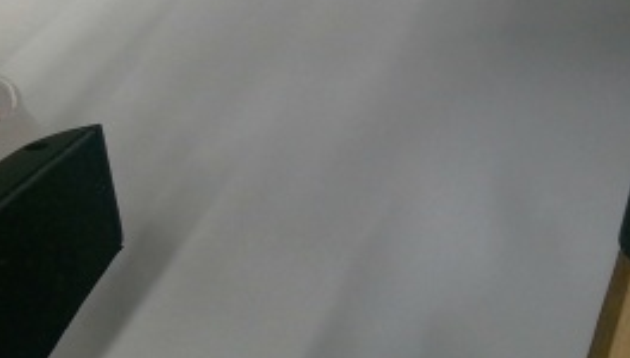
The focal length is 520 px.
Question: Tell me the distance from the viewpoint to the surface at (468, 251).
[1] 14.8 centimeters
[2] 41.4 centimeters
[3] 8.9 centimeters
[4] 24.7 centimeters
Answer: [1] 14.8 centimeters

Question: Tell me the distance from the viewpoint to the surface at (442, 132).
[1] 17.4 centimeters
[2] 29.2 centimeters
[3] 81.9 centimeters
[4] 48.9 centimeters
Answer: [1] 17.4 centimeters

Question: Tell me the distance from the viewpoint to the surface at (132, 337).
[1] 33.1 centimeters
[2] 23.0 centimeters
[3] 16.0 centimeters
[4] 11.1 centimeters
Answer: [3] 16.0 centimeters

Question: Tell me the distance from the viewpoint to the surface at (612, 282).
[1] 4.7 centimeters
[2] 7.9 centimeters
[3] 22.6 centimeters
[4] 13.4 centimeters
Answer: [4] 13.4 centimeters

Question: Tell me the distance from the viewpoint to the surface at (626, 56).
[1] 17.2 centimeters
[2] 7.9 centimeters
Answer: [1] 17.2 centimeters

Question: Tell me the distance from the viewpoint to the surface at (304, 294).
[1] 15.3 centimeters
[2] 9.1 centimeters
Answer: [1] 15.3 centimeters

